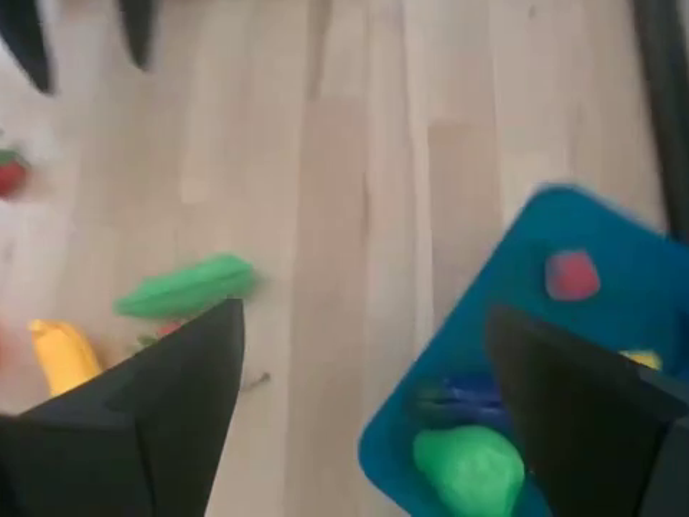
[request] Is moving up or moving down in the wrist cam view what aims the gripper at the green pear at x=467, y=458?
[reply] down
[request] What distance is the red fruit at x=0, y=167 from the robot's fingertips? [m] Leave out the unit.
[reply] 0.389
[request] Advance the TCP 0.18 m along its approach direction: would it remain short of the green pear at x=467, y=458?
[reply] no
[request] Looking at the image, is the green pear at x=467, y=458 situated on the gripper's left or right?
[reply] right
